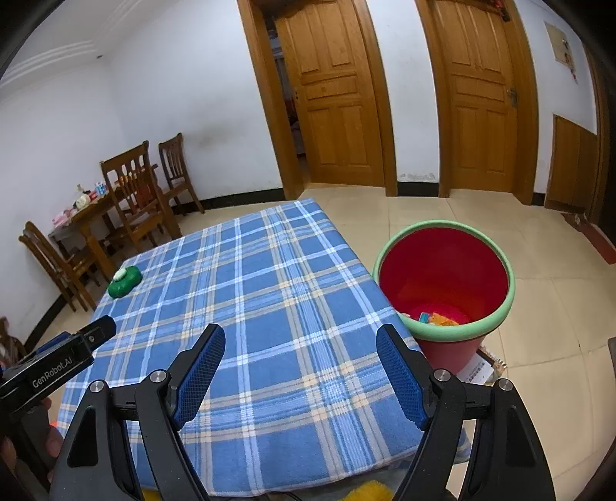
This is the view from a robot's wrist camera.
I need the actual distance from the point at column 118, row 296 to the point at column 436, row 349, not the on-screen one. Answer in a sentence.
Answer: Between the point at column 118, row 296 and the point at column 436, row 349, the distance is 23.3 inches.
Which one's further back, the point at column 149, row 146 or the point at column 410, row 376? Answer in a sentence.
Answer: Of the point at column 149, row 146 and the point at column 410, row 376, the one sitting further away is the point at column 149, row 146.
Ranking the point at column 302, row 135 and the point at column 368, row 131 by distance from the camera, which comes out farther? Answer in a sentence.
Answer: Between the point at column 368, row 131 and the point at column 302, row 135, the one that lies farther from the camera is the point at column 302, row 135.
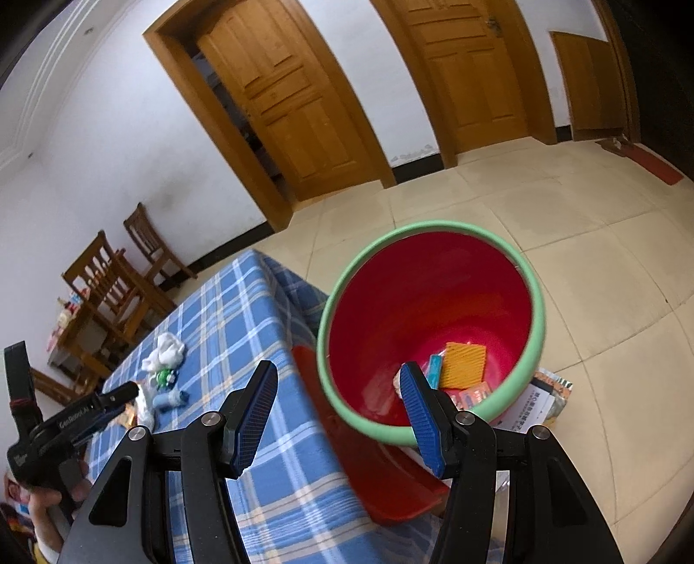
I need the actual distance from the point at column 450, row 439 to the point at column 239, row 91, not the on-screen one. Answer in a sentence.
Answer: Between the point at column 450, row 439 and the point at column 239, row 91, the distance is 91.2 inches.
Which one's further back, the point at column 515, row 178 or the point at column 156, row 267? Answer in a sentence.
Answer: Of the point at column 515, row 178 and the point at column 156, row 267, the one sitting further away is the point at column 156, row 267.
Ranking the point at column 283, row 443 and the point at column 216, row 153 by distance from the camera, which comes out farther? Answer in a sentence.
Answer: Between the point at column 216, row 153 and the point at column 283, row 443, the one that lies farther from the camera is the point at column 216, row 153.
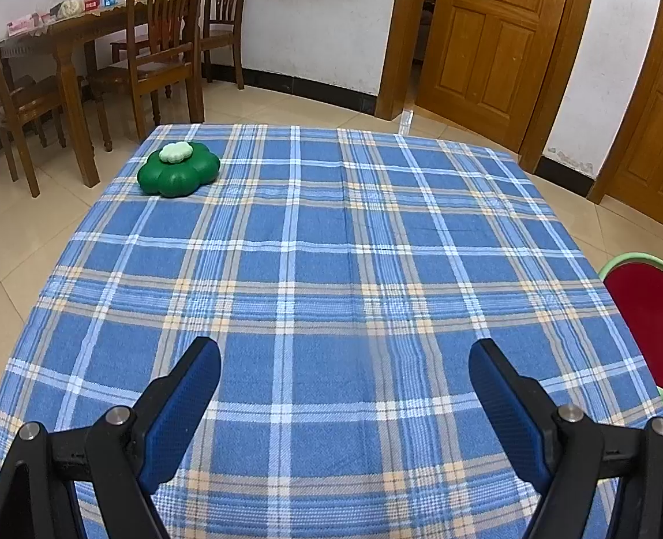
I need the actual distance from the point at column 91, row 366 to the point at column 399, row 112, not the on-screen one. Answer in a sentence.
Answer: Between the point at column 91, row 366 and the point at column 399, row 112, the distance is 84.0 inches.
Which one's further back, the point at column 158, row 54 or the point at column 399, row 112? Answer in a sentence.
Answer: Of the point at column 158, row 54 and the point at column 399, row 112, the one sitting further away is the point at column 399, row 112.
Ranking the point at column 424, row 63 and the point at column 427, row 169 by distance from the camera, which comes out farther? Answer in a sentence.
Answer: Between the point at column 427, row 169 and the point at column 424, row 63, the one that lies farther from the camera is the point at column 424, row 63.
